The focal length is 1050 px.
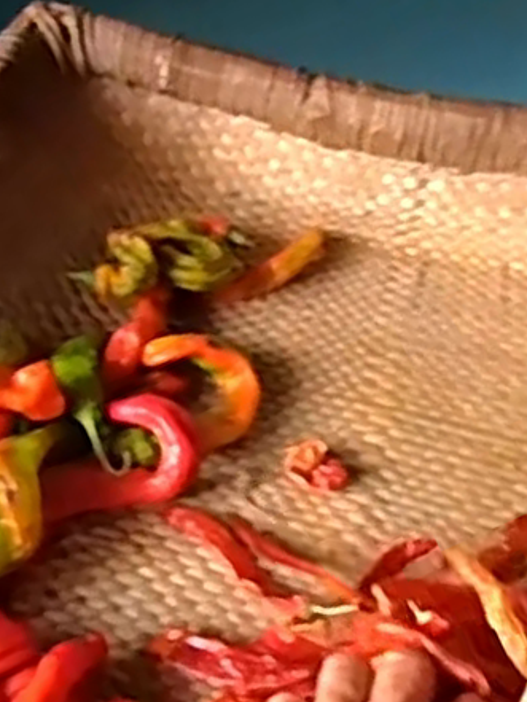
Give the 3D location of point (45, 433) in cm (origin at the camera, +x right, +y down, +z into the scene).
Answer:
(-11.4, 4.3, 54.4)

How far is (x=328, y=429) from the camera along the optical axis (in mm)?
612

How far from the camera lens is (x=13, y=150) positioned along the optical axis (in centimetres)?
65.6

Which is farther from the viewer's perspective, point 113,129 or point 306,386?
point 113,129

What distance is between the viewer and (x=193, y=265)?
2.136 ft

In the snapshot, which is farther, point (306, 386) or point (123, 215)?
point (123, 215)

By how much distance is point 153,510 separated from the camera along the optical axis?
557 millimetres

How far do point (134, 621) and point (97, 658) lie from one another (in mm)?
45

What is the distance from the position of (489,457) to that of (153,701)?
9.35 inches

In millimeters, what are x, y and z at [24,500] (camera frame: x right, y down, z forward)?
(-115, 72, 500)

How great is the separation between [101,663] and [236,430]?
16.1 centimetres

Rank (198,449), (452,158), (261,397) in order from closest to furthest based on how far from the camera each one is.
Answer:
(198,449), (261,397), (452,158)

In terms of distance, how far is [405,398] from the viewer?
636 millimetres

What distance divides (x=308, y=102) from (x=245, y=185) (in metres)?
0.09

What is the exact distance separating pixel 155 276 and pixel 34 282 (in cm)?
7.6

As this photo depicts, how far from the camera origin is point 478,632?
417 mm

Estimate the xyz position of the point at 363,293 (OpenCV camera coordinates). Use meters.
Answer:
(0.067, -0.039, 0.721)

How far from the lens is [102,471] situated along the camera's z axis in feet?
1.80

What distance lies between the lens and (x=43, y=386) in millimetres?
539

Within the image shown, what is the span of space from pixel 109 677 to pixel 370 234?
1.286ft

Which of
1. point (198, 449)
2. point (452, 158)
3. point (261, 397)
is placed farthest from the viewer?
point (452, 158)

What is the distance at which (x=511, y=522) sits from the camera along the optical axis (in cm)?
56.3

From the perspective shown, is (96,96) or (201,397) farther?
(96,96)
